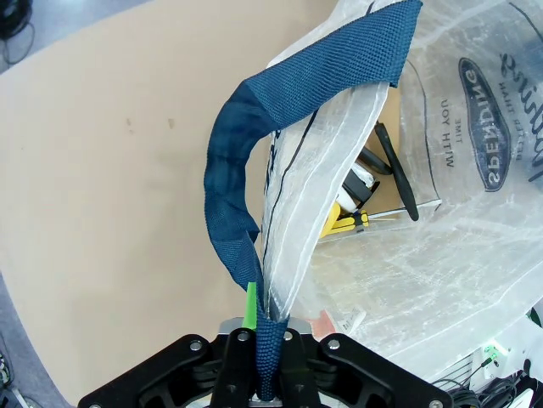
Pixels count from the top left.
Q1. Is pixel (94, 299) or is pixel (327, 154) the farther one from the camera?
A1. Pixel (94, 299) is more distant.

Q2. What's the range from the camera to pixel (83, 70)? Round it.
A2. About 34 centimetres from the camera.

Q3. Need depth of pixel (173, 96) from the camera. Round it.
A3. 37 centimetres, roughly.

